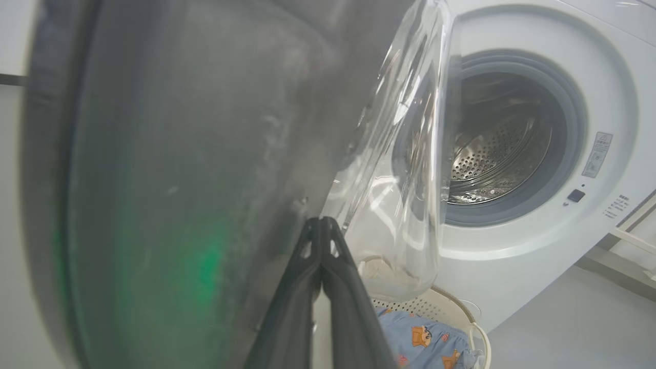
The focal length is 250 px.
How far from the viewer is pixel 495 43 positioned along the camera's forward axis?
393mm

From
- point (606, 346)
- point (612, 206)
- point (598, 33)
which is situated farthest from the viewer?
point (606, 346)

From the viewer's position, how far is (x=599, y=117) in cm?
39.8

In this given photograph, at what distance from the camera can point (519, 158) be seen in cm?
46.5

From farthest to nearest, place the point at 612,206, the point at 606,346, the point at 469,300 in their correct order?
1. the point at 606,346
2. the point at 469,300
3. the point at 612,206

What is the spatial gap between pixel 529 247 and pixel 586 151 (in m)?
0.209

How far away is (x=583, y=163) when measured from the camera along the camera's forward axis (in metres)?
0.434

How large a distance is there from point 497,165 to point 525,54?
0.193 metres

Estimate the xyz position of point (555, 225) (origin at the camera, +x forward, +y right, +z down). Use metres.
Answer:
(0.495, 0.456, 0.057)

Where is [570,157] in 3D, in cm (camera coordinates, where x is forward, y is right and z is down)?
(43.4, 43.0, -7.1)

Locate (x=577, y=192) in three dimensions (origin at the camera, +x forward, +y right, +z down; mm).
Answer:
(459, 468, -7)

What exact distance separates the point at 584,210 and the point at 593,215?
0.016 metres

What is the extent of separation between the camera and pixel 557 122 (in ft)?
1.365

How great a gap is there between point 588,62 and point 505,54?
123mm

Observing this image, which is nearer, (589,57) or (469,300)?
(589,57)

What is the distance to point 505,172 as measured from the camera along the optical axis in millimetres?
484

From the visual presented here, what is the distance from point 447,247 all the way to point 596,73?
15.76 inches

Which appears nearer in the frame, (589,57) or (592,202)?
(589,57)

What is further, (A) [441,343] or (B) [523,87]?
(A) [441,343]

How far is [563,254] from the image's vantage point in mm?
499

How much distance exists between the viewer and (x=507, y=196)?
1.641ft

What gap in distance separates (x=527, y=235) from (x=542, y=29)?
0.380m

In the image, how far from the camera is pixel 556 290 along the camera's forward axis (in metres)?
1.017
